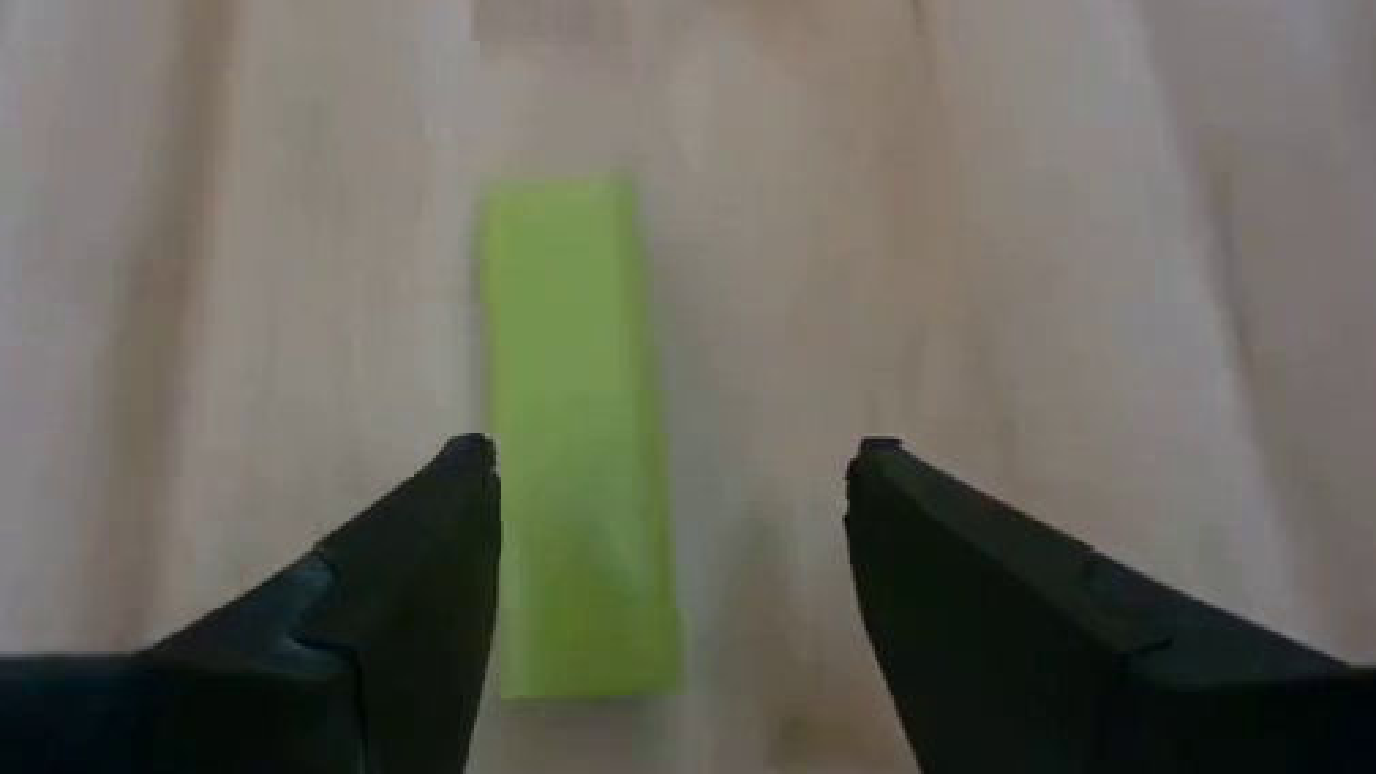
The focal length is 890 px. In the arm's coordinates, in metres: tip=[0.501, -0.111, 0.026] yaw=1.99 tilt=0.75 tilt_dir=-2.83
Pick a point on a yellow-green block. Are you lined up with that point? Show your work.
Yellow-green block: pixel (581, 437)
Going straight down, the gripper lands at: (658, 501)
Gap right in the image ~ -0.011 m
Gap up in the image ~ 0.009 m
Image right, in the arm's axes = (cos(yaw), sin(yaw)) = (cos(1.99), sin(1.99)) = (-0.407, 0.913)
Image up, in the arm's axes = (-sin(yaw), cos(yaw)) = (-0.913, -0.407)
Move = gap right * image right + gap up * image up = -0.011 * (-0.407, 0.913) + 0.009 * (-0.913, -0.407) = (-0.004, -0.014) m
New position = tip + move = (0.501, -0.111) + (-0.004, -0.014) = (0.497, -0.125) m
Length of the move = sqrt((-0.004)**2 + (-0.014)**2) = 0.015 m
Lined up (within 0.02 m)? 0.015 < 0.02, so yes
